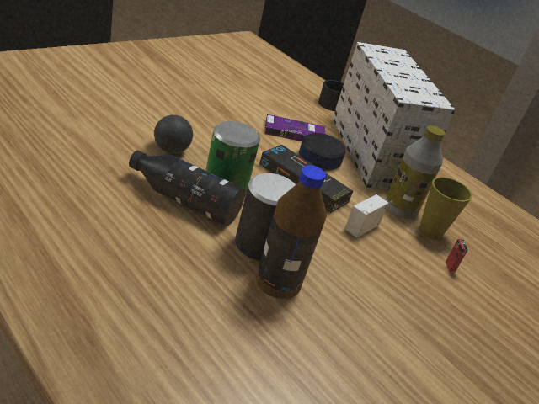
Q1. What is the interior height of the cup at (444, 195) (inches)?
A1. 3

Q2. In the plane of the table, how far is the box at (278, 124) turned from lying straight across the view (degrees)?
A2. 1

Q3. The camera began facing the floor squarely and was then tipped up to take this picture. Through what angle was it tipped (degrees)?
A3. 55

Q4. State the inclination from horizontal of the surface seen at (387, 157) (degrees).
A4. 90

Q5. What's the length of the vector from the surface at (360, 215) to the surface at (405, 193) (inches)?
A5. 5

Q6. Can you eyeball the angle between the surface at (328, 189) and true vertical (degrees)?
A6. 89

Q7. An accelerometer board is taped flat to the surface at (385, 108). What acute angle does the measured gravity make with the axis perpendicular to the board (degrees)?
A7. 90

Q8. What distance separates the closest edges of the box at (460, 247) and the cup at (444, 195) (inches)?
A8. 2

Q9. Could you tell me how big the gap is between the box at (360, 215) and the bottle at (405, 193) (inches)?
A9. 2

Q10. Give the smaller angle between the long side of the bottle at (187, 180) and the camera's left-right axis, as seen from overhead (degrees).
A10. 26

